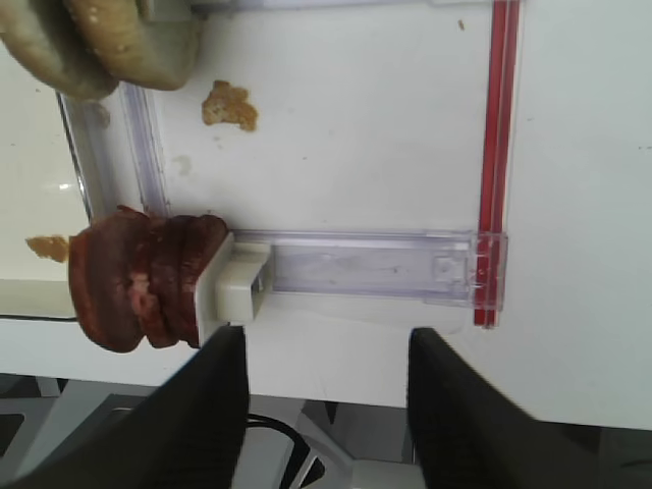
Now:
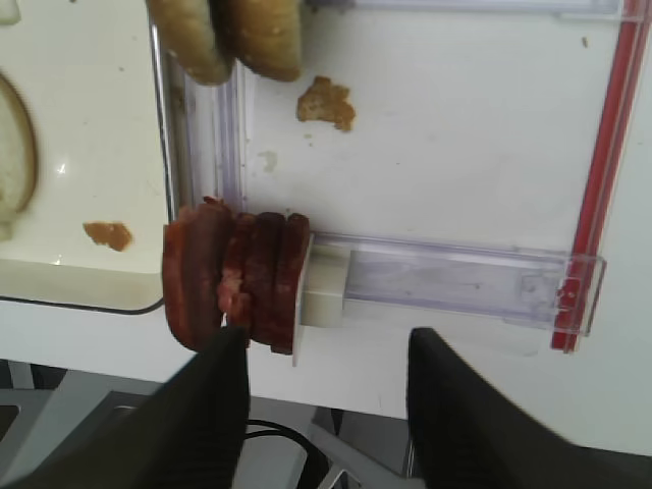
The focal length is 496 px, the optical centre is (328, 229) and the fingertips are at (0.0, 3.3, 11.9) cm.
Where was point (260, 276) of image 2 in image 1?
[166, 277]
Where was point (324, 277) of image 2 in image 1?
[236, 273]
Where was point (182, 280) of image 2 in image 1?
[89, 287]
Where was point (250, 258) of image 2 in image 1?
[155, 261]
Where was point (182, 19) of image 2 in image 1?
[24, 47]
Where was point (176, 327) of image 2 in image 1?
[89, 330]
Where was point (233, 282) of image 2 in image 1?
[141, 285]
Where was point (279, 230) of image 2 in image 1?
[184, 232]
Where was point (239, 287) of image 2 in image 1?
[147, 289]
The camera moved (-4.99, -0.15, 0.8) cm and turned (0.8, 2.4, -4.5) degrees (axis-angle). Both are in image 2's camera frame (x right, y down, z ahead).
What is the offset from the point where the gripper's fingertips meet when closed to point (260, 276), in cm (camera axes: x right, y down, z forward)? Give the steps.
In image 1: (166, 277)
Lens distortion: small
Without the rotation = (166, 277) rotated by (-0.8, -2.4, 4.5) degrees = (139, 271)
Shift in x = 139 - 260 = -121 px
Pixels from centre = 139 - 328 = -189 px
Depth = (focal length * move right - pixels from centre * move ahead) / shift = (496 * (-4.99) - (-189) * 0.8) / (-121) = (-2475.04 - (-151.2)) / (-121) = -2323.84 / (-121) = 19.2 cm
Right of the camera = (x - centre x) * depth / focal length = (260 - 328) * 19.2 / 496 = -2.6 cm
Down from the camera = (y - centre y) * depth / focal length = (276 - 229) * 19.2 / 496 = 1.8 cm
Offset = (right, down, depth) - fingertips = (-2.6, 1.8, 19.2) - (0.0, 3.3, 11.9) = (-2.6, -1.5, 7.3) cm
Is that point where the fingertips would close? no
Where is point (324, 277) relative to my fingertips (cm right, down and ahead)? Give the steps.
In image 1: (236, 273)
Lens distortion: small
Without the rotation = (236, 273) rotated by (-0.8, -2.4, 4.5) degrees = (211, 272)
Shift in x = 211 - 324 = -113 px
Pixels from centre = 211 - 328 = -117 px
Depth = (focal length * move right - pixels from centre * move ahead) / shift = (496 * (-4.99) - (-117) * 0.8) / (-113) = (-2475.04 - (-93.6)) / (-113) = -2381.44 / (-113) = 21.1 cm
Right of the camera = (x - centre x) * depth / focal length = (324 - 328) * 21.1 / 496 = -0.2 cm
Down from the camera = (y - centre y) * depth / focal length = (277 - 229) * 21.1 / 496 = 2.0 cm
Offset = (right, down, depth) - fingertips = (-0.2, 2.0, 21.1) - (0.0, 3.3, 11.9) = (-0.2, -1.3, 9.2) cm
Is that point where the fingertips would close? no
